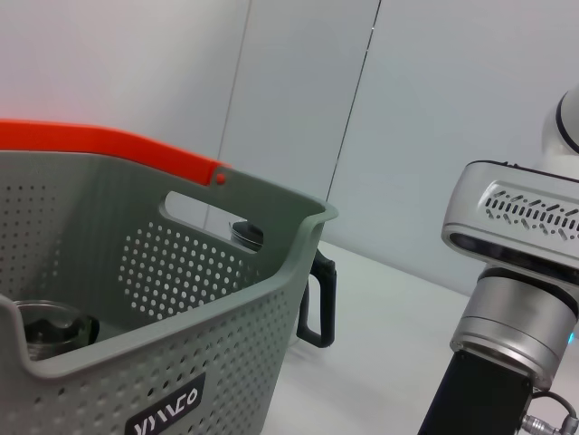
Tell me the distance from the camera to the storage bin at (181, 300). In m, please. Answer: 0.505
Not the pixel distance, the real one: how far is the spot at pixel (135, 33) from the storage bin at (181, 300) (m)? Answer: 0.252
how far away is the spot at pixel (493, 81) from the camera in this shot
In m, please. Answer: 0.894
